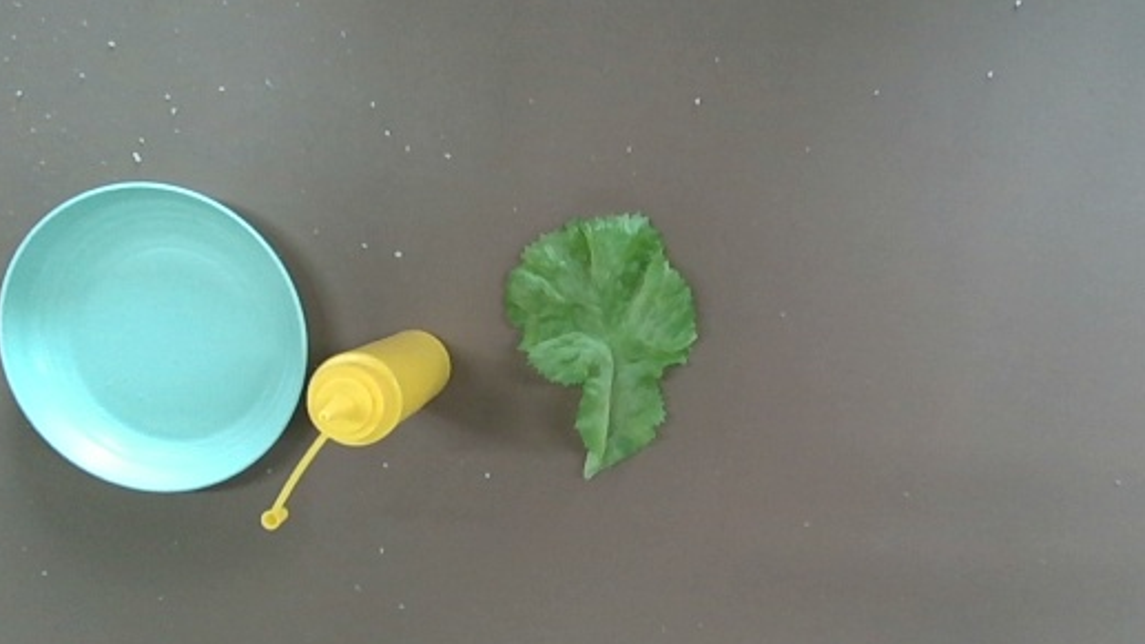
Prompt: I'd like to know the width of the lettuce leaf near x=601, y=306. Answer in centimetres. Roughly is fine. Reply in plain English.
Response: Width-wise, the lettuce leaf near x=601, y=306 comes in at 11 centimetres.

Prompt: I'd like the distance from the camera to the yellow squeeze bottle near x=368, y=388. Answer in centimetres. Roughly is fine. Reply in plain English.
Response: Along the camera's viewing axis, the yellow squeeze bottle near x=368, y=388 is 42 centimetres out.

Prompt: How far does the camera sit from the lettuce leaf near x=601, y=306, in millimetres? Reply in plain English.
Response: The camera sees the lettuce leaf near x=601, y=306 at a depth of 554 millimetres.

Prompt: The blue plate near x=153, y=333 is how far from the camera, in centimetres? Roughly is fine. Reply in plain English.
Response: The depth of the blue plate near x=153, y=333 is 56 centimetres.

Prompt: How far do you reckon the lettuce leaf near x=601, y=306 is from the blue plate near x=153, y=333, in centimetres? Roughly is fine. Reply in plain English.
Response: The segment joining the lettuce leaf near x=601, y=306 and the blue plate near x=153, y=333 has a length of 30 centimetres.

